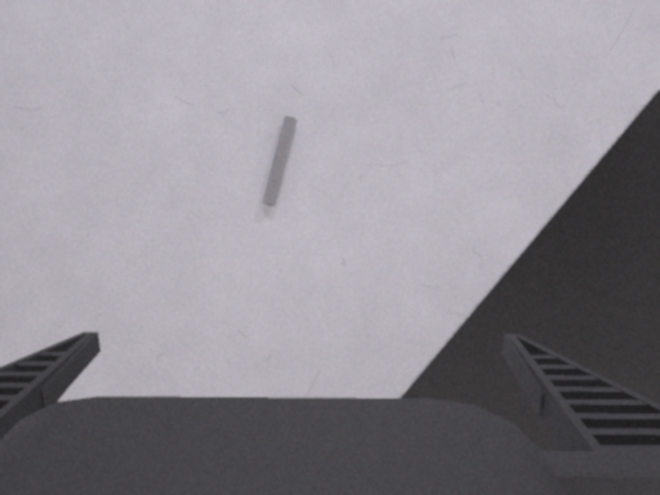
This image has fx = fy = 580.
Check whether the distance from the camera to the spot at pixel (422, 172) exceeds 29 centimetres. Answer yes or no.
Yes
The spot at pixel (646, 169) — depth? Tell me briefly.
From the viewpoint of this photo, the spot at pixel (646, 169) is 134.8 centimetres away.
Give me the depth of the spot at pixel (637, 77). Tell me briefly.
The spot at pixel (637, 77) is at a depth of 40.5 centimetres.
